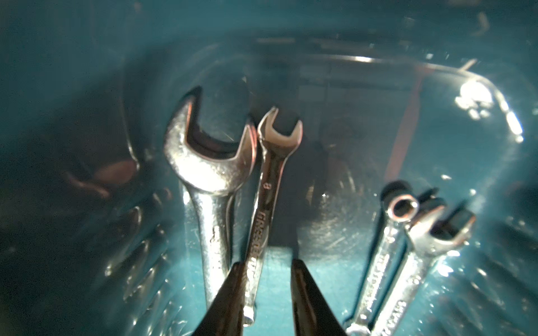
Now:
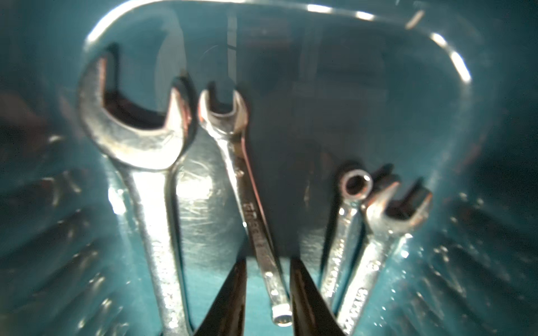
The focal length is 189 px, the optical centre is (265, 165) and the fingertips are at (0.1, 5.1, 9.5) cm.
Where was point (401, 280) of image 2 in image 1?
[440, 294]
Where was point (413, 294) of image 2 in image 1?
[452, 307]
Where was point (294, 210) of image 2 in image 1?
[341, 227]
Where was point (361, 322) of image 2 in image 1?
[397, 332]
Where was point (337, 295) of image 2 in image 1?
[376, 306]
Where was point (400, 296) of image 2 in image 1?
[439, 310]
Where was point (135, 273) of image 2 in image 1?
[191, 280]
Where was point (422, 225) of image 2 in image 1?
[464, 244]
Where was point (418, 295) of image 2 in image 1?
[457, 309]
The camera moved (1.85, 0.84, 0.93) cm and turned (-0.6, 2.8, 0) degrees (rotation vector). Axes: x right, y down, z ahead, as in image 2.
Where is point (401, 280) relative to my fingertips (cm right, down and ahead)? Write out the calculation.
Match in image 1: (440, 294)
Lens distortion: small
With the camera's turn undone = (440, 294) rotated by (0.6, -2.8, 0) degrees = (422, 286)
Disparity in x = 422 − 401 = 21 px
Pixels from centre = 422 − 265 = 157 px
Depth = (focal length × move right − pixels from centre × move ahead) / disparity = (189 × 1.85 − 157 × 0.93) / 21 = (349.65 − 146.01) / 21 = 203.64 / 21 = 9.7 cm
Right of the camera ≈ 7.0 cm
Down from the camera ≈ 5.5 cm
Offset = (right, down, depth) − fingertips = (7.0, 5.5, 9.7) − (0.1, 5.1, 9.5) = (6.9, 0.4, 0.2) cm
Would the fingertips close on that exact spot? no
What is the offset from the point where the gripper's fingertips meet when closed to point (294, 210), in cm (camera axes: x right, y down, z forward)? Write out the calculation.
Match in image 1: (341, 227)
Lens distortion: small
With the camera's turn undone = (341, 227) rotated by (0.6, -2.8, 0) degrees = (330, 224)
Disparity in x = 330 − 294 = 36 px
Pixels from centre = 330 − 265 = 65 px
Depth = (focal length × move right − pixels from centre × move ahead) / disparity = (189 × 1.85 − 65 × 0.93) / 36 = (349.65 − 60.45) / 36 = 289.2 / 36 = 8.0 cm
Right of the camera = (x − centre x) × depth / focal length = (294 − 265) × 8.0 / 189 = 1.2 cm
Down from the camera = (y − centre y) × depth / focal length = (210 − 165) × 8.0 / 189 = 1.9 cm
Offset = (right, down, depth) − fingertips = (1.2, 1.9, 8.0) − (0.1, 5.1, 9.5) = (1.1, -3.2, -1.5) cm
Would the fingertips close on that exact spot? no
